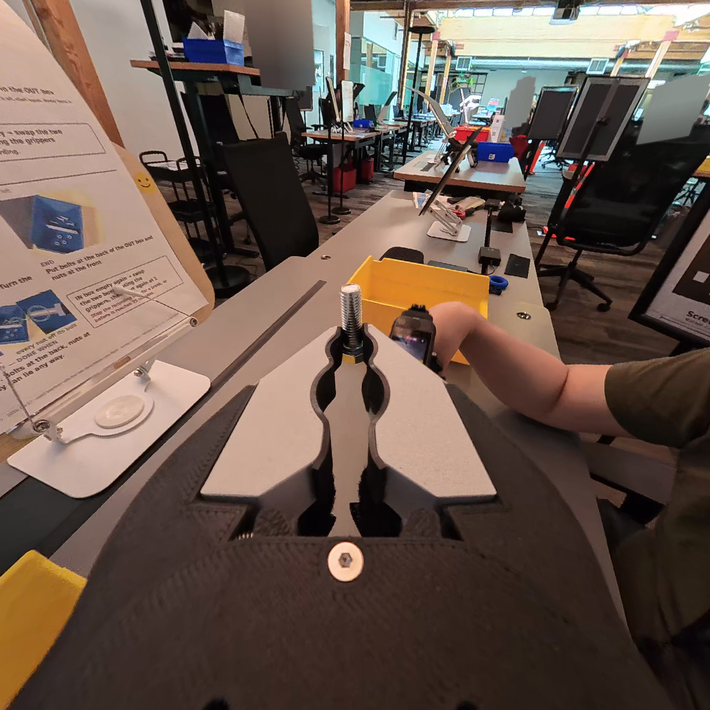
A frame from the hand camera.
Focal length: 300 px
1. What's the z-distance of the white stand located at (111, 418) from the camera? Reply in plain English.
Estimated at 43.5cm.
2. What's the z-distance of the yellow bin located at (418, 292) from the camera? Reply in plain English.
Estimated at 73.0cm.
3. What's the z-distance of the silver bolt located at (350, 310) from the camera? Reply in plain English.
Estimated at 13.2cm.
4. What's the z-distance of the point at (281, 504) from the camera? Reply in plain English.
Estimated at 6.6cm.
5. What's the z-distance of the grey table located at (269, 307) from the camera? Reply in plain English.
Estimated at 71.5cm.
6. What's the z-distance of the point at (448, 321) from the camera? Reply in plain English.
Estimated at 37.8cm.
